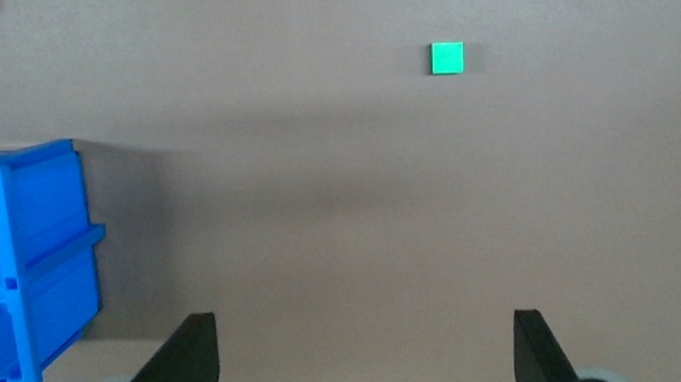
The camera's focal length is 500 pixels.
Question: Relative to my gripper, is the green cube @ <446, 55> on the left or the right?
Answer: Going by the photo, right.

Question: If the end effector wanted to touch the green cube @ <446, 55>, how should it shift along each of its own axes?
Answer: You'd move 2.7 inches right, 4.1 inches up and 17.0 inches forward.

